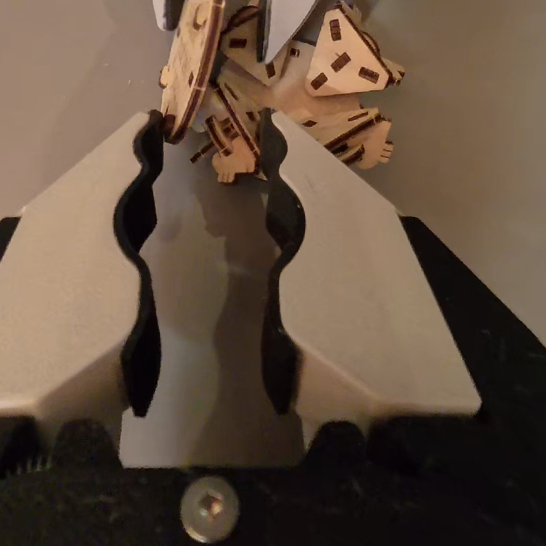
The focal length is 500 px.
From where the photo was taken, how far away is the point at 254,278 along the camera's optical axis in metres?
0.167

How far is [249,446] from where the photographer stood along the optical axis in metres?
0.165

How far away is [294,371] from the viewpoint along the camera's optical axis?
77 millimetres

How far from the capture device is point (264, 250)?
168 millimetres

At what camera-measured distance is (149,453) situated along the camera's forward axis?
0.526 feet

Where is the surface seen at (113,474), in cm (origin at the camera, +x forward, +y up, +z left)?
(5.7, -2.0, 1.8)

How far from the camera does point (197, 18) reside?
122 millimetres

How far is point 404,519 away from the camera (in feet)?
0.190

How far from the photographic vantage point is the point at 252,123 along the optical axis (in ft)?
0.462

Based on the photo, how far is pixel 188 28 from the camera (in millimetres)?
127
